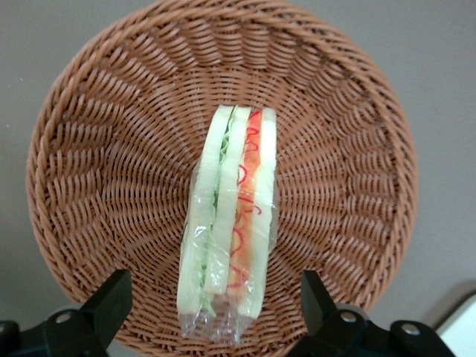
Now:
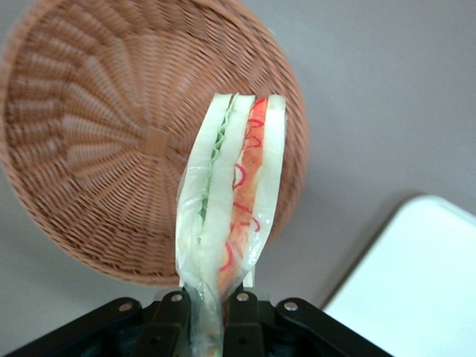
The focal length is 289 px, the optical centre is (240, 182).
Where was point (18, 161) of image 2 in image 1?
[51, 194]
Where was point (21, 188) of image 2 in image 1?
[47, 230]
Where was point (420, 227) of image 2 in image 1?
out of view
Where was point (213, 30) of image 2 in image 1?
[322, 84]
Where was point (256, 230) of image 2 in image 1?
moved
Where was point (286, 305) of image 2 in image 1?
on the gripper
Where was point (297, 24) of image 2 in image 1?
[398, 90]
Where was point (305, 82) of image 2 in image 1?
hidden
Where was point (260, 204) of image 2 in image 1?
moved
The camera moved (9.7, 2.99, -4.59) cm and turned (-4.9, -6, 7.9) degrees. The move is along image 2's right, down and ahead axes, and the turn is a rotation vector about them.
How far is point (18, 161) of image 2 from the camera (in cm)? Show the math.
In image 1: (51, 194)
Lens distortion: small
With the camera's turn undone = (51, 194) rotated by (4.9, 6, -7.9) degrees = (94, 192)
Disparity in x = 94 − 18 = 76 px
Pixels from centre = 94 − 240 = -146 px
Depth = (focal length × move right − pixels from centre × move ahead) ÷ disparity = (289 × 9.7 − (-146) × (-4.59)) ÷ 76 = (2803.3 − 670.14) ÷ 76 = 2133.16 ÷ 76 = 28.1 cm
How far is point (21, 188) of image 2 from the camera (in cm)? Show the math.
In image 1: (47, 230)
Lens distortion: small
With the camera's turn undone = (47, 230) rotated by (4.9, 6, -7.9) degrees = (96, 225)
Disparity in x = 96 − 21 = 75 px
Pixels from centre = 96 − 240 = -144 px
Depth = (focal length × move right − pixels from centre × move ahead) ÷ disparity = (289 × 9.7 − (-144) × (-4.59)) ÷ 75 = (2803.3 − 660.96) ÷ 75 = 2142.34 ÷ 75 = 28.6 cm
